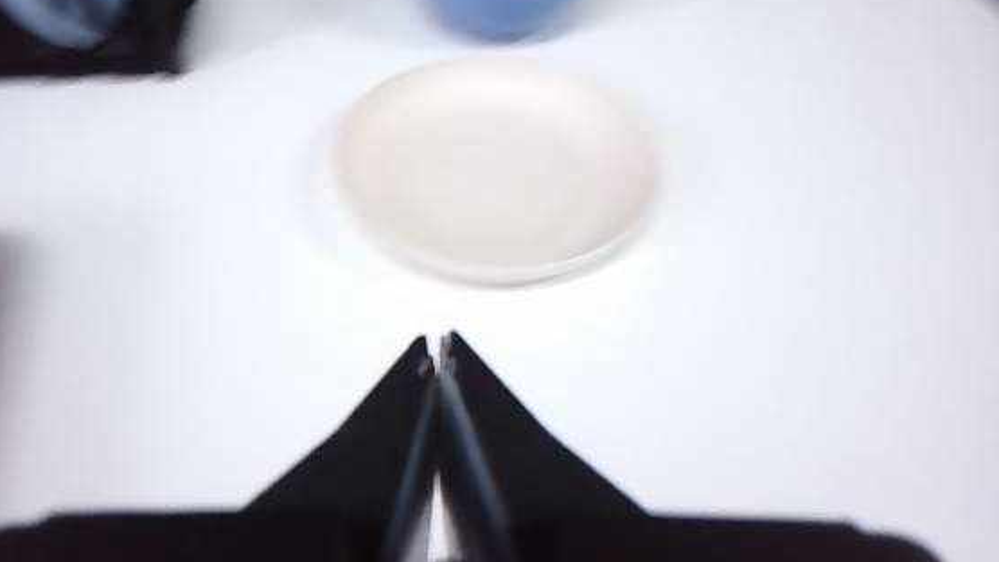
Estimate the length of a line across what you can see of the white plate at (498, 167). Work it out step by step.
Physical size ≈ 19.2 cm
Edge pixels: (338, 170), (654, 170)
Apparent size = 654 − 338 = 316 px
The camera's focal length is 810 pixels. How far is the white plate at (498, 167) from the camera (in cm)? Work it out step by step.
Distance from the camera = focal length × physical size / apparent size = 810 × 19.2 / 316 = 49.2 cm
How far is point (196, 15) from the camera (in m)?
0.66
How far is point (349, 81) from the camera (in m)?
0.59
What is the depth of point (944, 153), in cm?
55.2
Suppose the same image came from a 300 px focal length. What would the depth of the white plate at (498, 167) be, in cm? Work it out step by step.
Distance from the camera = focal length × physical size / apparent size = 300 × 19.2 / 316 = 18.2 cm
